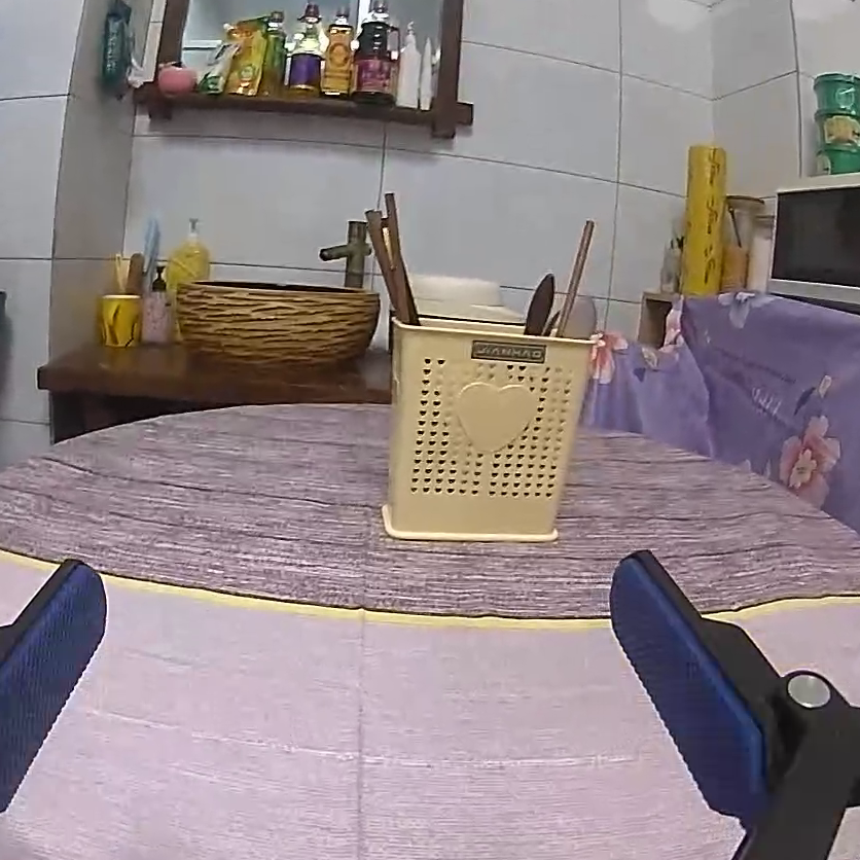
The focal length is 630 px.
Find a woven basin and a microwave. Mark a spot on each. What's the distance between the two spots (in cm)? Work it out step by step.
Woven basin: pixel (239, 319), depth ≈ 101.1 cm
Microwave: pixel (850, 236), depth ≈ 84.6 cm
Offset across the image ≈ 107.6 cm
Depth offset = 101.1 − 84.6 = 16.5 cm
Total distance = √(offset across the image² + depth offset²) = √(107.6² + 16.5²) = 108.9 cm
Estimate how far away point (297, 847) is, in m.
0.173
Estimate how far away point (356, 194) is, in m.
1.397
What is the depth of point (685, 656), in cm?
7.9
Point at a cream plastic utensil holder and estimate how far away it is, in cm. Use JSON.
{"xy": [485, 407], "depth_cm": 42.6}
